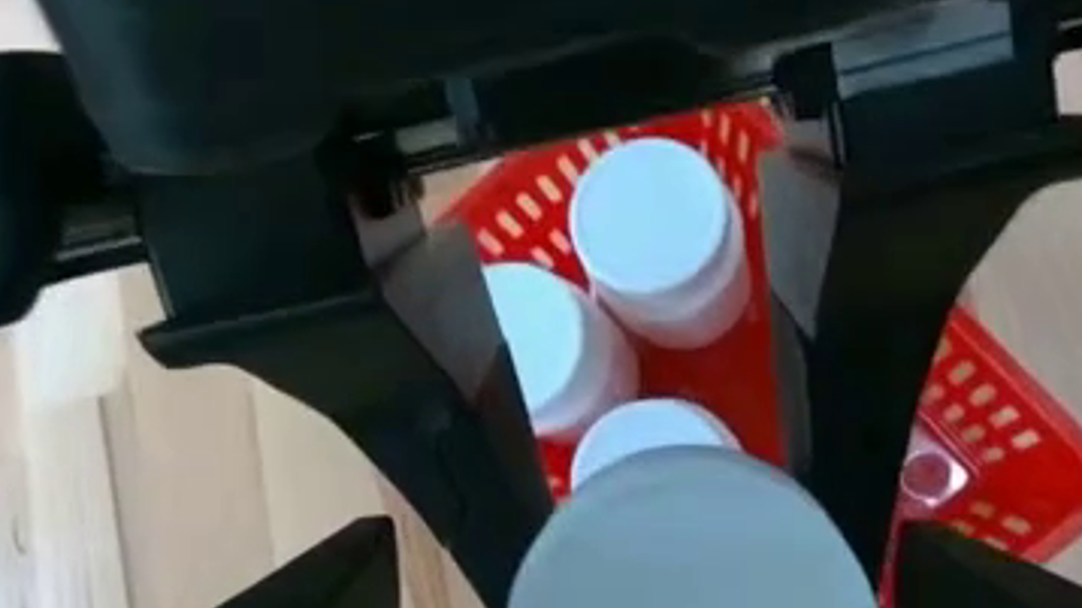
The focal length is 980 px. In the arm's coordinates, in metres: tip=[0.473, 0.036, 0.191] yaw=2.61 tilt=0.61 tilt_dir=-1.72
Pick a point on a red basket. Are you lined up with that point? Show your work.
Red basket: at (1041, 491)
Spot straight below the gripper: (652, 561)
Error right in the picture ≈ 0.068 m
Error up in the picture ≈ 0.020 m
Picture right, in the arm's axes = (cos(yaw), sin(yaw)) = (cos(2.61), sin(2.61)) = (-0.862, 0.507)
Picture up, in the arm's axes = (-sin(yaw), cos(yaw)) = (-0.507, -0.862)
Move = error right × picture right + error up × picture up = 0.068 × (-0.862, 0.507) + 0.020 × (-0.507, -0.862) = (-0.069, 0.017) m
Goal = tip + move = (0.473, 0.036) + (-0.069, 0.017) = (0.404, 0.053) m
Distance to move = √((-0.069)² + 0.017²) = 0.071 m
Lined up (within 0.02 m)? 0.071 ≥ 0.02, so no
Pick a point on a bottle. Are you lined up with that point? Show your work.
Bottle: at (657, 231)
Spot straight below the gripper: (652, 561)
Error right in the picture ≈ -0.013 m
Error up in the picture ≈ 0.076 m
Picture right, in the arm's axes = (cos(yaw), sin(yaw)) = (cos(2.61), sin(2.61)) = (-0.862, 0.507)
Picture up, in the arm's axes = (-sin(yaw), cos(yaw)) = (-0.507, -0.862)
Move = error right × picture right + error up × picture up = -0.013 × (-0.862, 0.507) + 0.076 × (-0.507, -0.862) = (-0.027, -0.072) m
Goal = tip + move = (0.473, 0.036) + (-0.027, -0.072) = (0.446, -0.036) m
Distance to move = √((-0.027)² + (-0.072)²) = 0.077 m
Lined up (within 0.02 m)? 0.077 ≥ 0.02, so no
